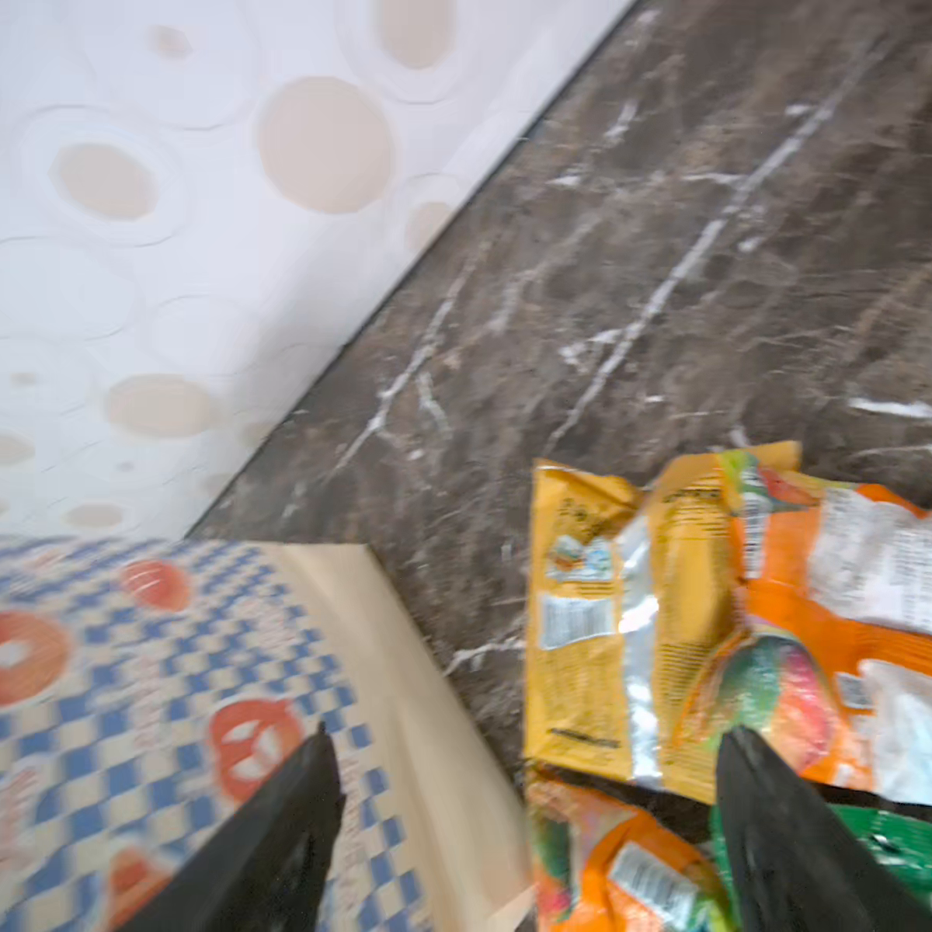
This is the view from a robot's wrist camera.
Operator: Should the end effector go left or right so it's aligned with the green packet? Use a full sentence.
Robot: The lateral correction needed for the green packet is to the right.
Operator: Is the green packet beyond where the jaws end up after a 10 centimetres advance along their pointing direction?
Robot: No.
